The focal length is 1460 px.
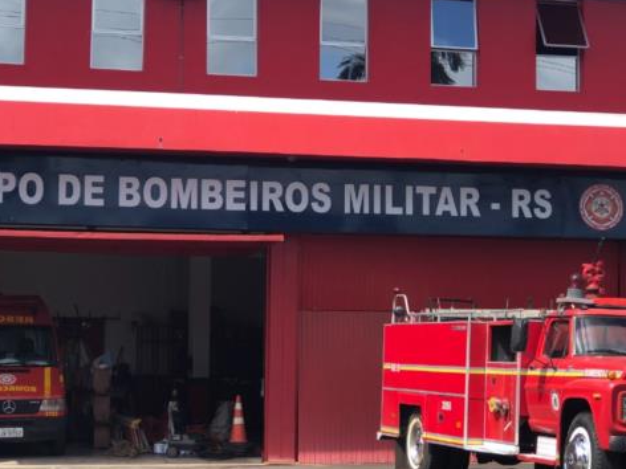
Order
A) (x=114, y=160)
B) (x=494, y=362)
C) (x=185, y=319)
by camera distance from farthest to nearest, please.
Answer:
(x=185, y=319) > (x=114, y=160) > (x=494, y=362)

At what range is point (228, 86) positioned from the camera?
23.2 m

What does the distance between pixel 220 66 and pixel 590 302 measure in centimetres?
837

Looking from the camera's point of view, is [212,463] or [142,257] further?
[142,257]

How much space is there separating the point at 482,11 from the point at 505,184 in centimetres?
310

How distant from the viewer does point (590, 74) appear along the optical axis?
80.2 feet

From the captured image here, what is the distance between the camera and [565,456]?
16.3 m

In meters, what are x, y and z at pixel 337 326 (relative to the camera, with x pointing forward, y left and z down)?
(22.77, -0.38, 1.43)

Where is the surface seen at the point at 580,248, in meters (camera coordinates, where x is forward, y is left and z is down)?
(23.93, -4.38, 0.23)

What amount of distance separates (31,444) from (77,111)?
700cm

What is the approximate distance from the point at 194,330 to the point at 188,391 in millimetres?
1500

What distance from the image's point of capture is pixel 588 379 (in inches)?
627

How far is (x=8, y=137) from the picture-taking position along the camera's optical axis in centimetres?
2094

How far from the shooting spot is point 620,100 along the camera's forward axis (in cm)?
2456

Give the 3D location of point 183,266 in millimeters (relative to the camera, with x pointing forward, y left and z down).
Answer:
(32775, 2903, 728)

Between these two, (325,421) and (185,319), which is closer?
(325,421)

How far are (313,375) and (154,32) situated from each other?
5.96 m

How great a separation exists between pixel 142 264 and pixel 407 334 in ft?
46.1

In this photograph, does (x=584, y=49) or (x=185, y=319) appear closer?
(x=584, y=49)

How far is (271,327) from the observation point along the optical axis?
22438 millimetres

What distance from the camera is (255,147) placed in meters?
21.6

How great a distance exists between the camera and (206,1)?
76.1ft

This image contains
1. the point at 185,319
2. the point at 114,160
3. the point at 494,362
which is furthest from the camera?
the point at 185,319
